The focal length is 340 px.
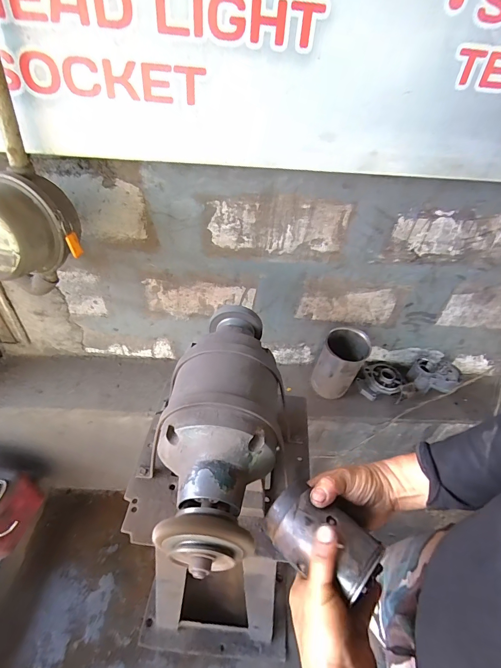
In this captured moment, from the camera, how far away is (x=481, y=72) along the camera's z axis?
57.7 centimetres

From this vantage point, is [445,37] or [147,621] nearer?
[445,37]

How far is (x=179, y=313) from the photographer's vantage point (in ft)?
3.119

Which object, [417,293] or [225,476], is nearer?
[225,476]

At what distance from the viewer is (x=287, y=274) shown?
2.876ft

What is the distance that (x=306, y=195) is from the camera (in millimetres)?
743

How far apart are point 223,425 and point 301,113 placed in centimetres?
62.6

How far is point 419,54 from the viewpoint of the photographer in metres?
0.534

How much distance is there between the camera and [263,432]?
42.4 centimetres

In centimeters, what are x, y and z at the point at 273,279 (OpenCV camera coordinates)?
(6.0, -14.4, 88.7)

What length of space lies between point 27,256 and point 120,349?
517mm

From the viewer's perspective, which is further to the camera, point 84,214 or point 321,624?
point 84,214

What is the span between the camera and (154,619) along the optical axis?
3.263 ft

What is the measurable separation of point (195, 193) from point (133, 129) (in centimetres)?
17.7

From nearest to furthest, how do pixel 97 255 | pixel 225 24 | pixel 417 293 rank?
pixel 225 24 → pixel 97 255 → pixel 417 293

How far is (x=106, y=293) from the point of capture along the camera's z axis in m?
0.905

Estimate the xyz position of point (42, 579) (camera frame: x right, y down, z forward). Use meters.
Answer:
(-0.639, 0.754, 1.031)

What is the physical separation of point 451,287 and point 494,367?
409mm

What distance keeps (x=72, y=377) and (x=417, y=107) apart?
1.067 meters

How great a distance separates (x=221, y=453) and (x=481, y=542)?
25.8 cm

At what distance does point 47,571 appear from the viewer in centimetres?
105.0

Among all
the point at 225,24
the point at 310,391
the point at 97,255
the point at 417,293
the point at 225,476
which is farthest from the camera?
the point at 310,391

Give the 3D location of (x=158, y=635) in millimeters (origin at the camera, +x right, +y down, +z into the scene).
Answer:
(-270, 880, 981)
